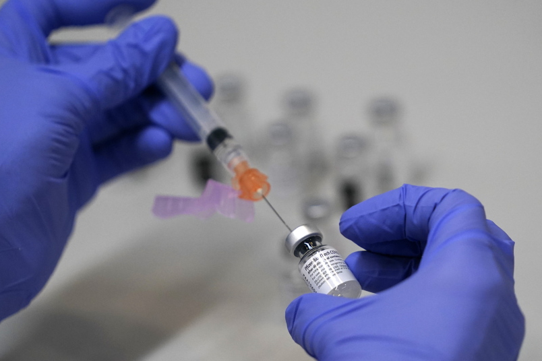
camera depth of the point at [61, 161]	0.327 m
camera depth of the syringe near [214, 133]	0.344 m
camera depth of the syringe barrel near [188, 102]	0.358 m
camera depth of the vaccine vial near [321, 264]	0.281 m
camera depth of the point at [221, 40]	0.514 m
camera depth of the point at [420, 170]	0.414 m
